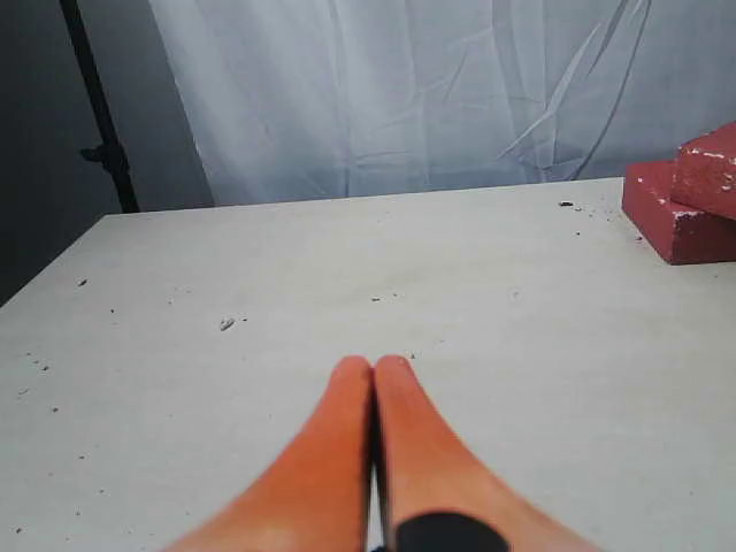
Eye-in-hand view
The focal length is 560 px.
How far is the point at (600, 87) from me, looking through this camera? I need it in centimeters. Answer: 68.7 centimeters
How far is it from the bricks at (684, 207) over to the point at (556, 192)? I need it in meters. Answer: 0.185 meters
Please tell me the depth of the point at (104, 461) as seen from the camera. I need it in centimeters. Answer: 37.2 centimeters
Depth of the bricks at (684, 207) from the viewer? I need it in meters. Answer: 0.490 meters
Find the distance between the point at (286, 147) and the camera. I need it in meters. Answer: 0.759 meters
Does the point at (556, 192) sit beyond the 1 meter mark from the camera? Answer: No
